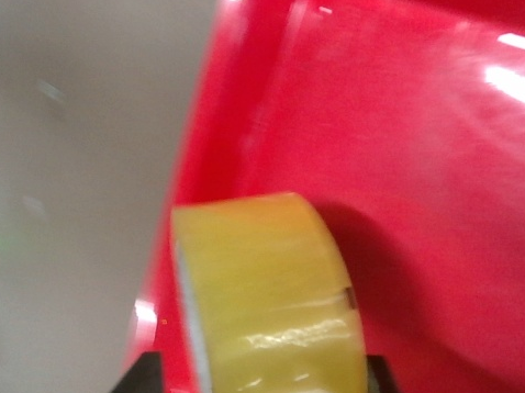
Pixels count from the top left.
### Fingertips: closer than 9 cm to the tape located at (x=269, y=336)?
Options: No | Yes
Yes

